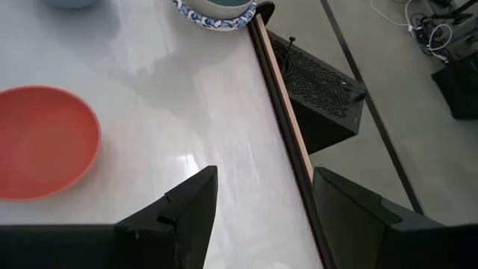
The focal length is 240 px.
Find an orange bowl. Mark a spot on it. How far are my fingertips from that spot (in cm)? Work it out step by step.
Where the fingertips would meet: pixel (264, 177), depth ≈ 10.9 cm
Orange bowl: pixel (50, 131), depth ≈ 35.8 cm
Ahead = object depth − fingertip depth = 35.8 − 10.9 = 24.9 cm
Right of the fingertips ≈ -29.7 cm
Down from the fingertips ≈ -2.5 cm
Distance = √(ahead² + right² + down²) = √(24.9² + (-29.7)² + (-2.5)²) = 38.8 cm
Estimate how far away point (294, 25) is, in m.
1.776
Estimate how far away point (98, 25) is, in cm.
44.3
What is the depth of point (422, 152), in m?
1.805
